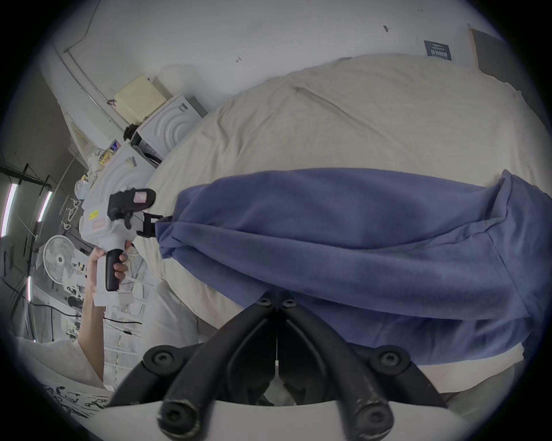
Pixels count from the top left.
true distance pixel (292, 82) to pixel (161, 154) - 1.061 metres
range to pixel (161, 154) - 0.982 metres
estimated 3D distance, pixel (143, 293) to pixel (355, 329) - 1.835 metres
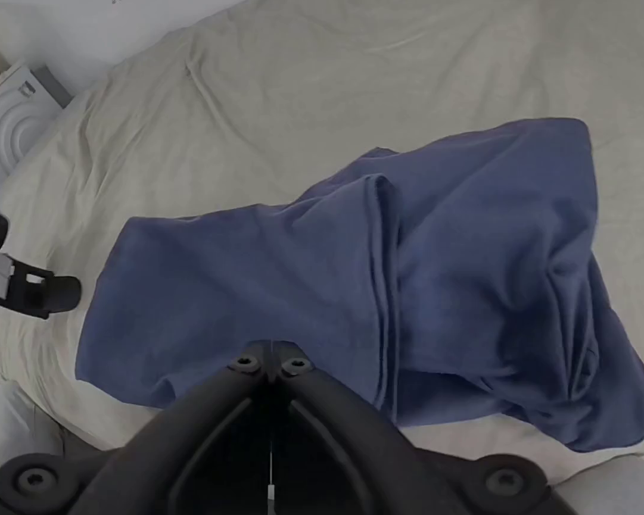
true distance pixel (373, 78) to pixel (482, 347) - 0.290 metres
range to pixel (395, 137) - 0.266 metres
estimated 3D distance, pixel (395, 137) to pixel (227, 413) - 0.250 metres
